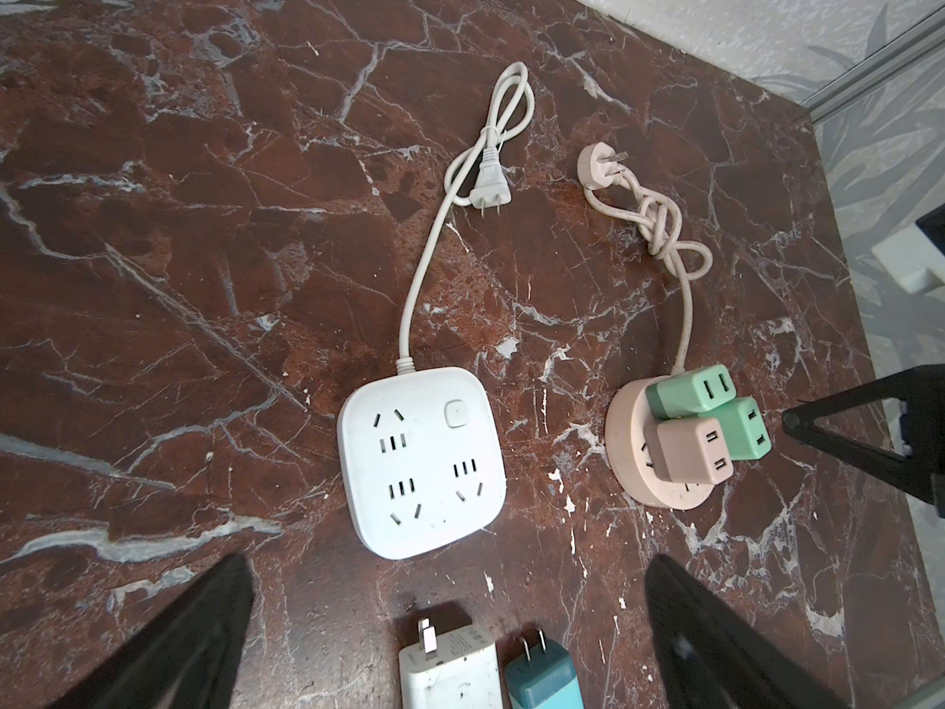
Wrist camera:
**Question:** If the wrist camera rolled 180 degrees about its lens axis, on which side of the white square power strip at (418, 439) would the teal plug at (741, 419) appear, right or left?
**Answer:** Left

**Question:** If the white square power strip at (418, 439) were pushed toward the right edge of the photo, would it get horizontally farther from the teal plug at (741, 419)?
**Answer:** No

